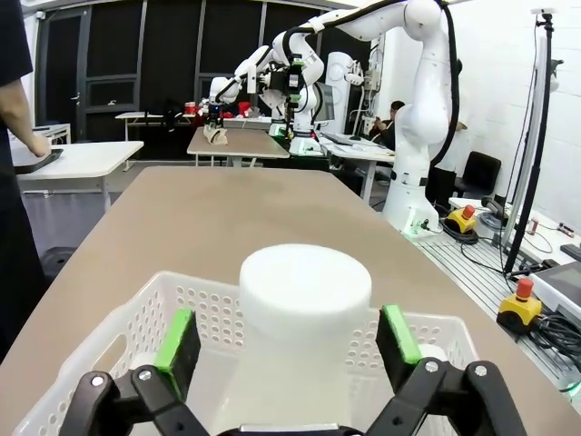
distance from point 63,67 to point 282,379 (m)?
About 5.66 m apart.
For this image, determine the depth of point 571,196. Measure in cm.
It's about 187 cm away.
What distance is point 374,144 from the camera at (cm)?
It's 264 cm away.
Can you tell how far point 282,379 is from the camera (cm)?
Maybe 12 cm.
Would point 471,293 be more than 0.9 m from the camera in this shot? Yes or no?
No.
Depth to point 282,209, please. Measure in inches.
Around 28 in.
